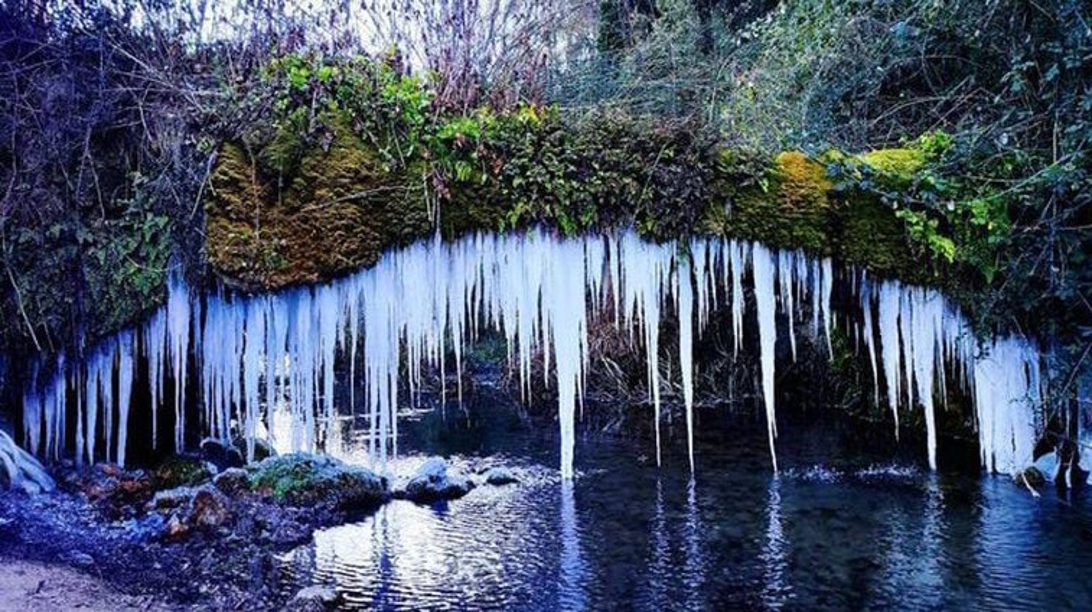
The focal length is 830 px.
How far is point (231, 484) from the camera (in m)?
8.23
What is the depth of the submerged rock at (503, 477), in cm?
937.5
